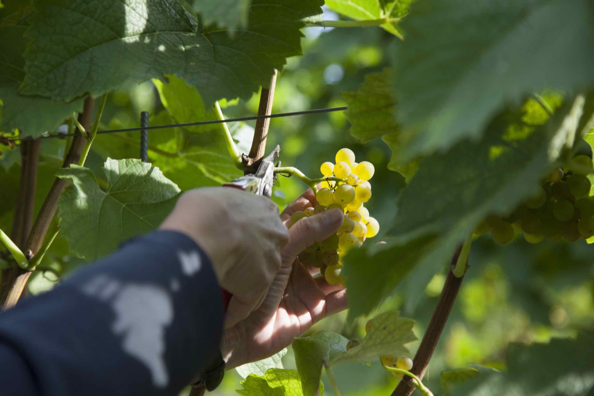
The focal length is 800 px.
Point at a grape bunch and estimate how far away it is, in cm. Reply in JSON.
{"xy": [351, 209], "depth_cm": 71.0}
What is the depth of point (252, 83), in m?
0.671
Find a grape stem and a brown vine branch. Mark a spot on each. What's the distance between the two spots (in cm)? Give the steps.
Grape stem: at (305, 178), depth ~ 70.3 cm
Brown vine branch: at (262, 123), depth ~ 69.8 cm
Difference across the image ~ 6.0 cm
Depth difference = 70.3 - 69.8 = 0.5 cm
Straight-line distance = sqrt(difference across the image**2 + depth difference**2) = sqrt(6.0**2 + 0.5**2) = 6.0 cm
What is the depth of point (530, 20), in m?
0.447
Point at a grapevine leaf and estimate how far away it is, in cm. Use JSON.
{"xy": [477, 184], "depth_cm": 49.1}
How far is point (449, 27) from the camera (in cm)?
45.3
